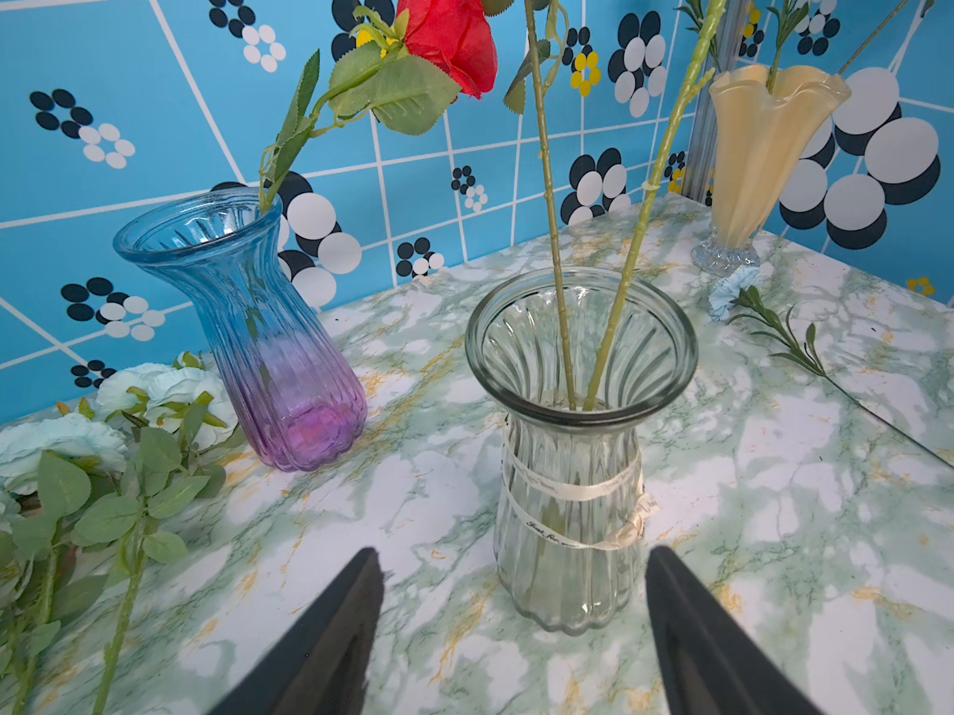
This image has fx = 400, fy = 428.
Operator: Tell me which way, left or right, the TCP should go for the thick green stem at (x=26, y=681).
Robot: left
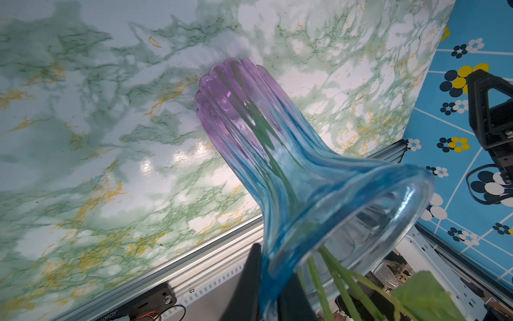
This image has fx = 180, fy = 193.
Operator: Tell me which way, left or right, the TCP should go for the stem at (x=312, y=268).
Robot: right
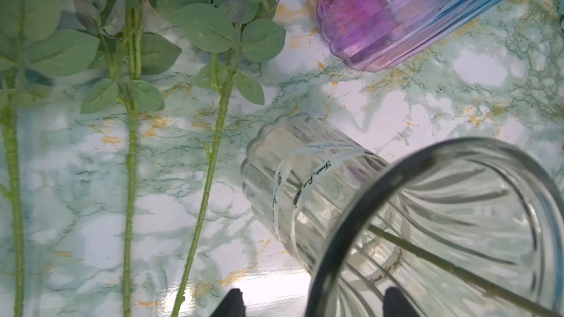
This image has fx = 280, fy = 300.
Operator: Tell me which way, left or right, the TCP should go for the stem at (x=229, y=81).
Robot: left
